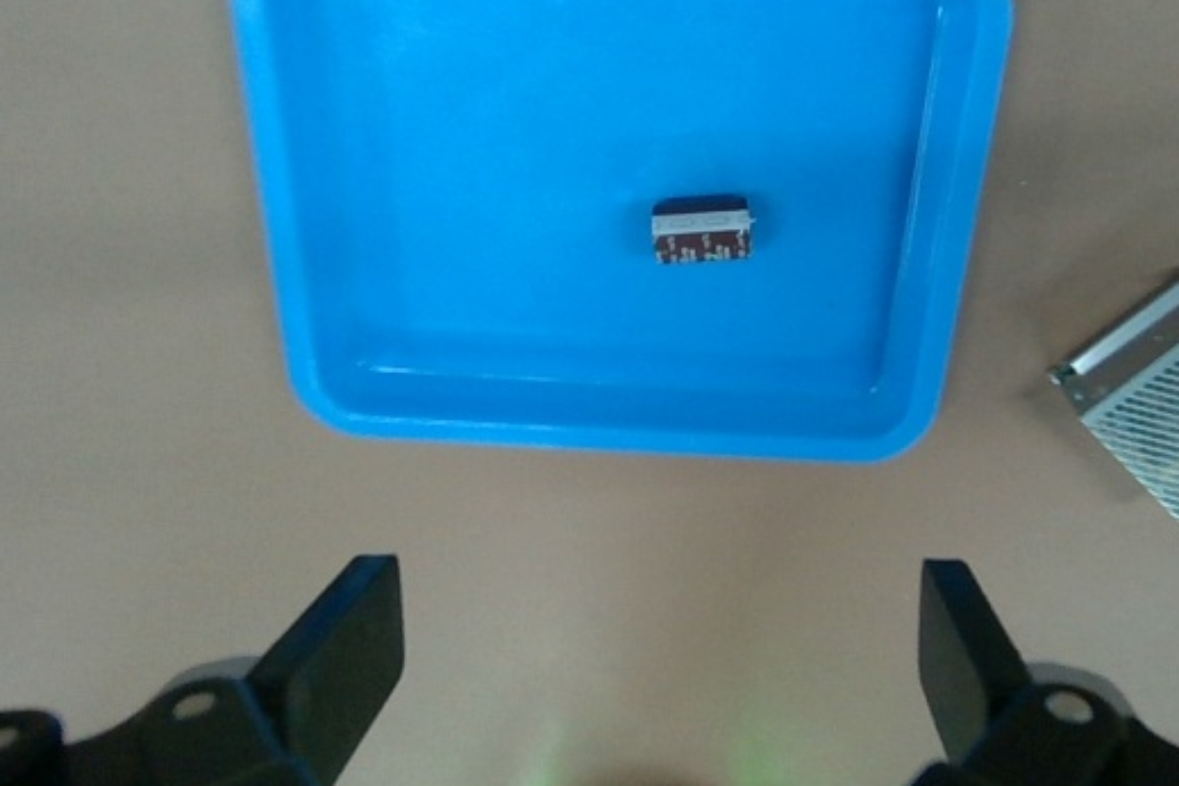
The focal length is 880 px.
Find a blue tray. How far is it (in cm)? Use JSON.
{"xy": [485, 85], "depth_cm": 41.3}
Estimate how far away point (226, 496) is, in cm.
50.8
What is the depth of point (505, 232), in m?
0.44
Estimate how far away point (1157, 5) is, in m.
0.40
